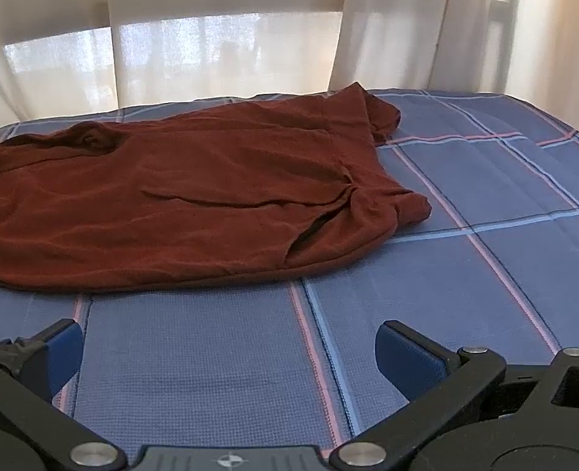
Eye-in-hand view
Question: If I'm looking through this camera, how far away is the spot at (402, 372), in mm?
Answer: 116 millimeters.

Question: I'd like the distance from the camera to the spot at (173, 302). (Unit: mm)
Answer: Its depth is about 272 millimeters.

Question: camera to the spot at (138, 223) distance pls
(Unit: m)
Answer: Roughly 0.324 meters.

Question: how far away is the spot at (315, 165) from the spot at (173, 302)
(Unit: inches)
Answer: Roughly 7.1 inches in a straight line.

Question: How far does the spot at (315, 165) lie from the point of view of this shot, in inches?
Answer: The camera is 15.2 inches from the spot at (315, 165).

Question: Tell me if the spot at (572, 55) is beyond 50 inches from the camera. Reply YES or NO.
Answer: NO.

